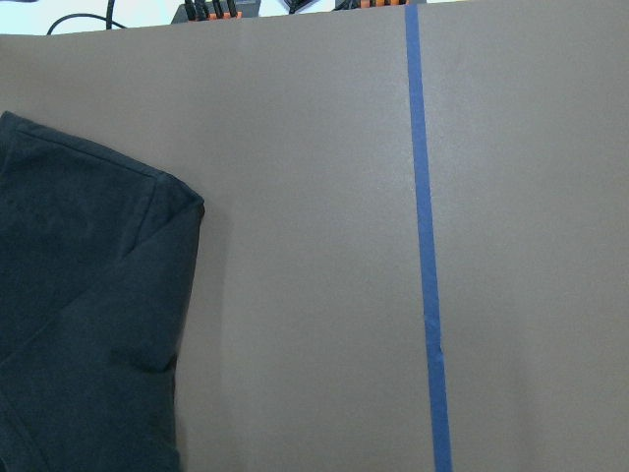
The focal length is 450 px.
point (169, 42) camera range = 0.377 meters
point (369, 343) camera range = 0.289 meters
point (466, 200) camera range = 0.312 meters
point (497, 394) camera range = 0.273 meters
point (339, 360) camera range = 0.288 meters
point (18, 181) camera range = 0.349 meters
